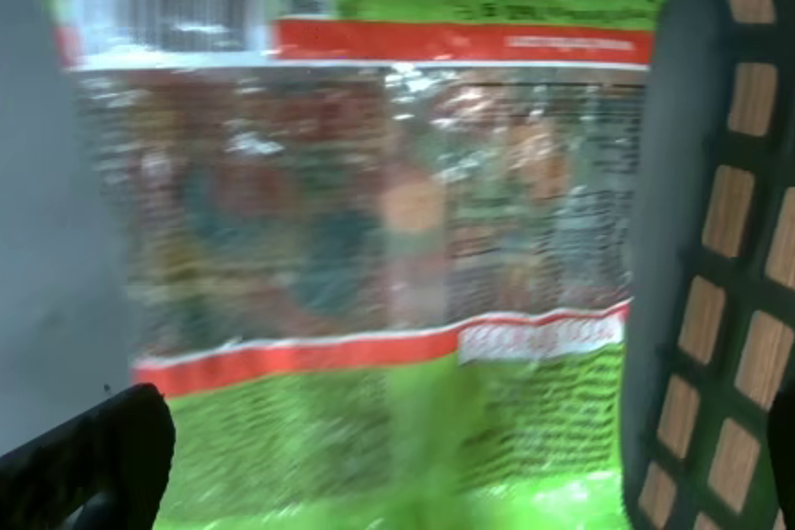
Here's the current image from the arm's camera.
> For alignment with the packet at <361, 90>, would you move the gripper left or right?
Left for the packet at <361, 90>.
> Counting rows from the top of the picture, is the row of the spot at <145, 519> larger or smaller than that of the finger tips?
The row number is larger for the spot at <145, 519>.
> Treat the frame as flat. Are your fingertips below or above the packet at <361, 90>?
The fingertips appear below the packet at <361, 90> in the frame.
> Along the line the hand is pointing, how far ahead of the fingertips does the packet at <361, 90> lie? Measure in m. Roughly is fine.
The packet at <361, 90> is 0.05 meters ahead.
